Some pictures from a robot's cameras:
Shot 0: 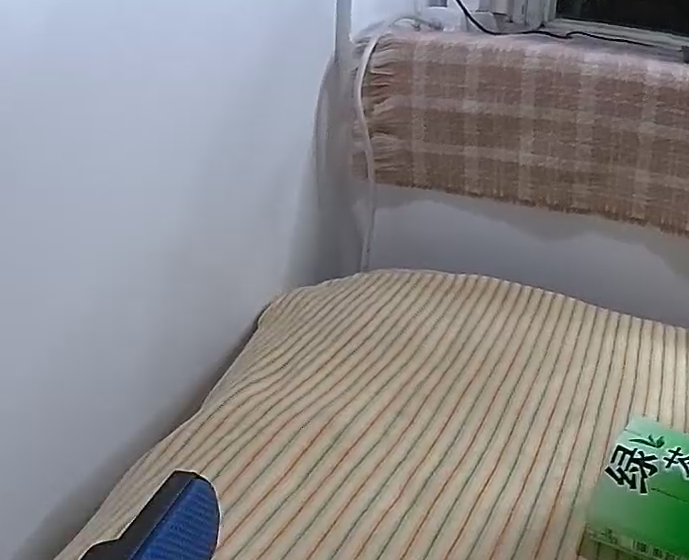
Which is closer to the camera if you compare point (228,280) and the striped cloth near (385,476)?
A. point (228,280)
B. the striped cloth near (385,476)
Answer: B
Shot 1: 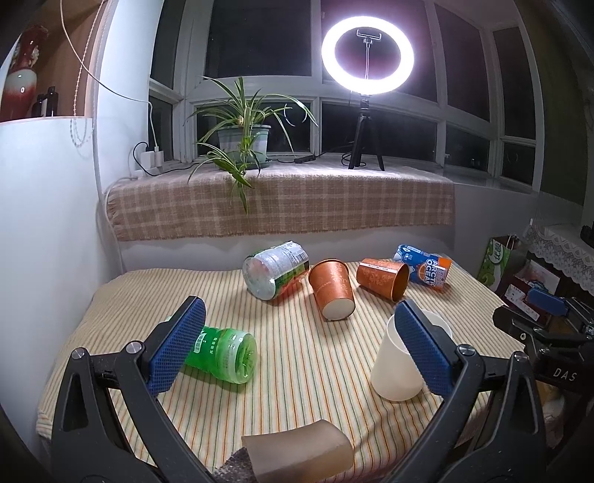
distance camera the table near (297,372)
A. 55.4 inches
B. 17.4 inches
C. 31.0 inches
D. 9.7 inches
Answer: D
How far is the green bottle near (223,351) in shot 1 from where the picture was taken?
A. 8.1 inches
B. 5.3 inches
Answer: A
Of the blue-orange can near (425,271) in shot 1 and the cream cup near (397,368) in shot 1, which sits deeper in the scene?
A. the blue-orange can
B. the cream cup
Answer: A
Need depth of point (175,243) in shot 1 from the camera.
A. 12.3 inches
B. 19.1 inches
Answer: B
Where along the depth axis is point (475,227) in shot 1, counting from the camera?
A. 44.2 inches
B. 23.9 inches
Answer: B
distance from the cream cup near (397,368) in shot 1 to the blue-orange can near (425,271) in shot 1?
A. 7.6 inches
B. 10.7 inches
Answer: B
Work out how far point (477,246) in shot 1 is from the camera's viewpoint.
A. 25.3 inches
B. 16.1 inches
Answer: A
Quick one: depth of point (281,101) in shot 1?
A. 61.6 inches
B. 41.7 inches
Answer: B
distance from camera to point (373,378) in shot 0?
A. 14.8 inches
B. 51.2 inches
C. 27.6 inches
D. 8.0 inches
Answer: A
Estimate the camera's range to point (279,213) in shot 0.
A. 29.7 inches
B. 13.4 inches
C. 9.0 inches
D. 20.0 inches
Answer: D
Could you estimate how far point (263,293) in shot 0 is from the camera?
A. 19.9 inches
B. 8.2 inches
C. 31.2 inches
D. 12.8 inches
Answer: A
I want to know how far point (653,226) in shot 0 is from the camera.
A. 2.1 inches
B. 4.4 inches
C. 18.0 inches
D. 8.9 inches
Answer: C
